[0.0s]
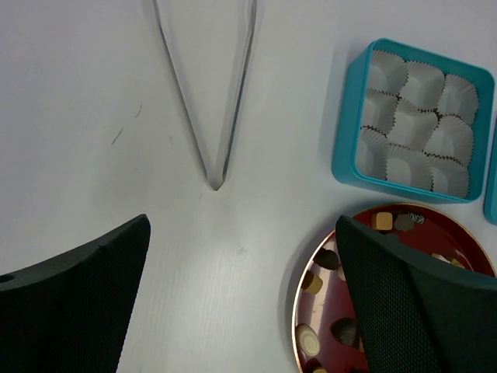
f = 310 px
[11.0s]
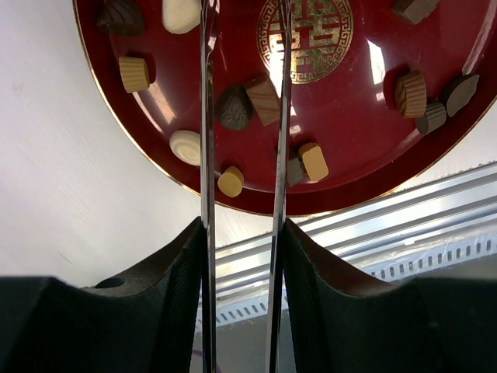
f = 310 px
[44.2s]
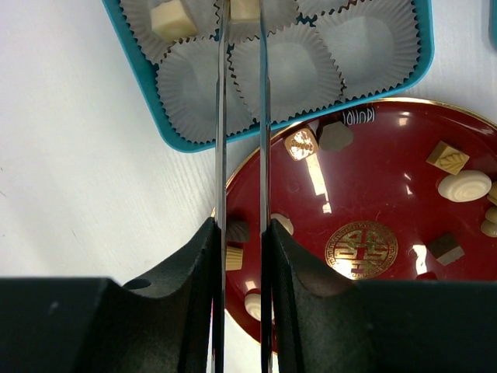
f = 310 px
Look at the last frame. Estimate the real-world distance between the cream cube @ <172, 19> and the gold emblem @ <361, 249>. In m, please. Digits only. 0.259
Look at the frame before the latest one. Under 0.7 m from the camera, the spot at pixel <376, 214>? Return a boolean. true
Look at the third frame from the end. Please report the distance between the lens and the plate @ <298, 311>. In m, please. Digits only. 0.387
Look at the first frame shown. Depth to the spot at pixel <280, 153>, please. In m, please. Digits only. 0.405
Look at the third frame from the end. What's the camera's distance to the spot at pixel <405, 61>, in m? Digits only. 0.415
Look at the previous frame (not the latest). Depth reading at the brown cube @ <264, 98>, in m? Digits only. 0.229
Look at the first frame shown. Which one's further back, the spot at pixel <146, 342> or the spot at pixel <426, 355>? spot at pixel <146, 342>
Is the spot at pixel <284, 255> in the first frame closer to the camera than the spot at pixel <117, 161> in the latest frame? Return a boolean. false
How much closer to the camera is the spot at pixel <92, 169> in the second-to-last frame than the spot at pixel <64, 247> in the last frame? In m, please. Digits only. 0.060
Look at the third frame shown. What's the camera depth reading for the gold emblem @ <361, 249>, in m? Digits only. 0.302
